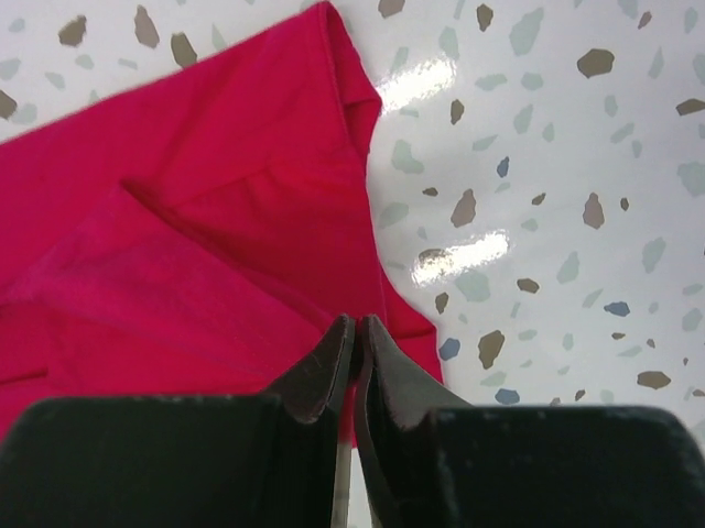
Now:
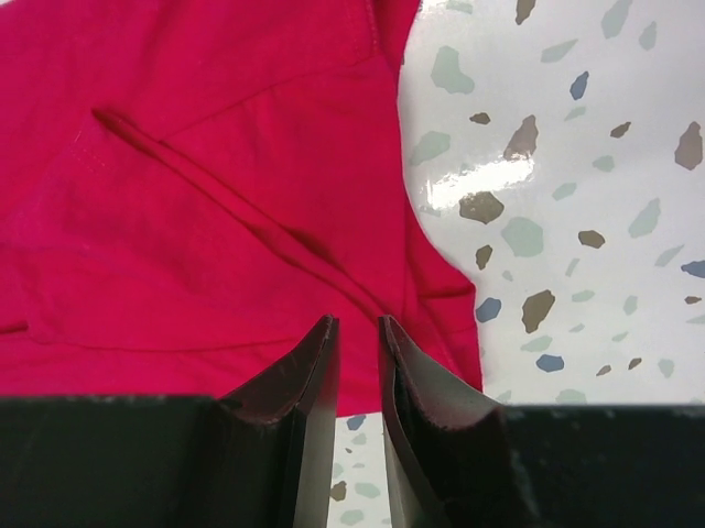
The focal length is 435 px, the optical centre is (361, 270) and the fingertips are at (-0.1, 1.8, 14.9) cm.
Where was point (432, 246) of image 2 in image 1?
[398, 295]
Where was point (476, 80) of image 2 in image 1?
[425, 164]
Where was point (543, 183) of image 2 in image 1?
[484, 241]
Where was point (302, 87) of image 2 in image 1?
[292, 169]
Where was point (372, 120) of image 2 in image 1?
[347, 194]
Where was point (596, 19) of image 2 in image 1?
[509, 121]
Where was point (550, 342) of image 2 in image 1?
[505, 377]
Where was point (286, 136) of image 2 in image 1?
[279, 206]
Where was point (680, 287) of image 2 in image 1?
[606, 325]
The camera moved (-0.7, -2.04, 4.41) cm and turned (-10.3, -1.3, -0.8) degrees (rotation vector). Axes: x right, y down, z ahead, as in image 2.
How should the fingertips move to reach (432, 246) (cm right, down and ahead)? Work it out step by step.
Match in image 1: (398, 295)
Lens distortion: small
Corrected for the turn = (398, 295) rotated by (10.3, 1.3, 0.8) degrees = (408, 217)
Parallax in y = 217 - 246 = -29 px
Pixels from centre = 217 - 270 = -53 px
Depth = (focal length * move down - pixels from centre * move ahead) / parallax = (435 * (-2.04) - (-53) * 4.41) / (-29) = (-887.4 - (-233.73)) / (-29) = -653.67 / (-29) = 22.5 cm
Right of the camera = (x - centre x) * depth / focal length = (432 - 361) * 22.5 / 435 = 3.7 cm
Down from the camera = (y - centre y) * depth / focal length = (246 - 270) * 22.5 / 435 = -1.2 cm
Offset = (right, down, depth) - fingertips = (3.7, -1.2, 22.5) - (-0.1, 1.8, 14.9) = (3.8, -3.0, 7.6) cm
Between the fingers? no
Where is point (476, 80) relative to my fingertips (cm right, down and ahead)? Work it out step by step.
Match in image 1: (425, 164)
Lens distortion: small
Corrected for the turn = (425, 164) rotated by (10.3, 1.3, 0.8) degrees = (442, 77)
Parallax in x = 442 - 476 = -34 px
Pixels from centre = 442 - 361 = 81 px
Depth = (focal length * move right - pixels from centre * move ahead) / parallax = (435 * (-0.7) - 81 * 4.41) / (-34) = (-304.5 - 357.21) / (-34) = -661.71 / (-34) = 19.5 cm
Right of the camera = (x - centre x) * depth / focal length = (476 - 361) * 19.5 / 435 = 5.2 cm
Down from the camera = (y - centre y) * depth / focal length = (80 - 270) * 19.5 / 435 = -8.5 cm
Offset = (right, down, depth) - fingertips = (5.2, -8.5, 19.5) - (-0.1, 1.8, 14.9) = (5.3, -10.3, 4.6) cm
Between the fingers? no
